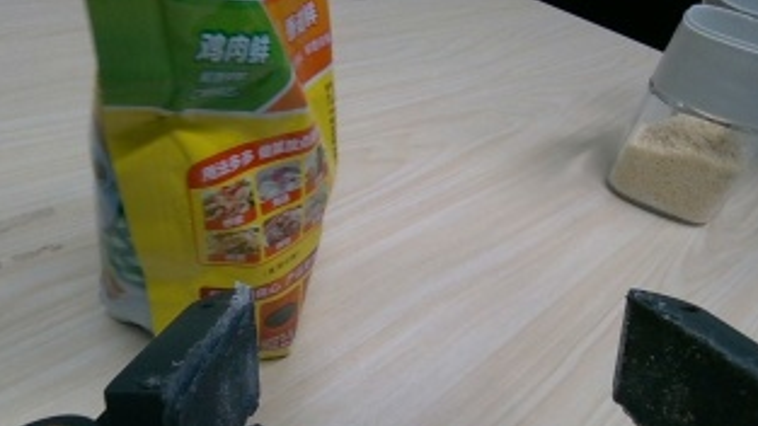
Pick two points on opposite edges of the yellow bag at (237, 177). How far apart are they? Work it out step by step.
True size ≈ 6.5 cm
Endpoints: (98, 177), (332, 177)
Size in the image = 332 − 98 = 234 px
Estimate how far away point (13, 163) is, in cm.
26.1
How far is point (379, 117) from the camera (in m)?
0.362
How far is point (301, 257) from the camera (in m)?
0.168
